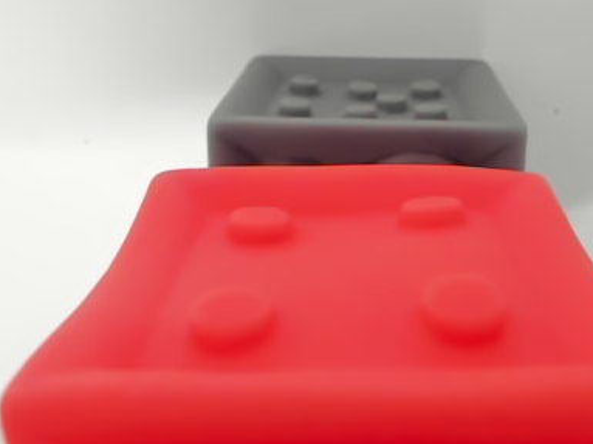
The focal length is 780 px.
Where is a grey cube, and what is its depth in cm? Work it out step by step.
Position in the image: (293, 109)
Edge pixels: (216, 110), (519, 114)
Apparent size = sqrt((519 - 216)^2 + (114 - 110)^2) = 303 px
Physical size ≈ 5.3 cm
Distance from the camera = focal length * physical size / apparent size = 780 * 5.3 / 303 = 13.6 cm
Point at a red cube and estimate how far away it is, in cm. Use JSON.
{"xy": [369, 401], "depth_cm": 6.6}
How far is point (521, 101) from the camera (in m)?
0.18
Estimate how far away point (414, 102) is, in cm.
15.1
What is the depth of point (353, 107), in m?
0.14
